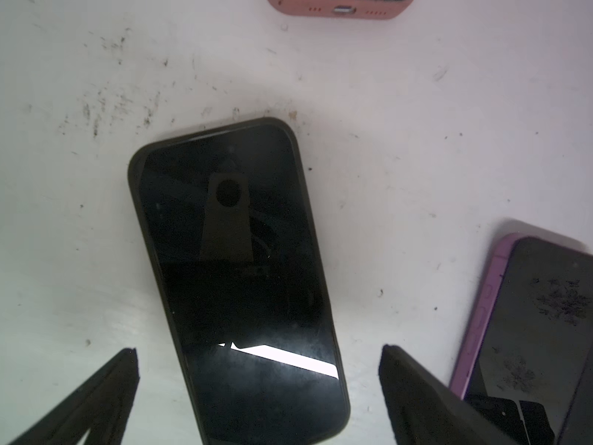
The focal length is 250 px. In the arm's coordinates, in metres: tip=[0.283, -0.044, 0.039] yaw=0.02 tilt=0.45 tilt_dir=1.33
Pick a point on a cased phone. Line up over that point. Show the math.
Cased phone: pixel (237, 277)
Going straight down, the gripper lands at: (255, 331)
Offset right in the image: about -0.008 m
Offset up in the image: about 0.025 m
Image right, in the arm's axes = (cos(yaw), sin(yaw)) = (cos(0.02), sin(0.02)) = (1.000, 0.020)
Image up, in the arm's axes = (-sin(yaw), cos(yaw)) = (-0.020, 1.000)
Move = offset right * image right + offset up * image up = -0.008 * (1.000, 0.020) + 0.025 * (-0.020, 1.000) = (-0.009, 0.025) m
New position = tip + move = (0.283, -0.044) + (-0.009, 0.025) = (0.274, -0.019) m
Length of the move = sqrt((-0.009)^2 + 0.025^2) = 0.027 m
Lined up before the move (within 0.02 m)? 0.027 >= 0.02, so no
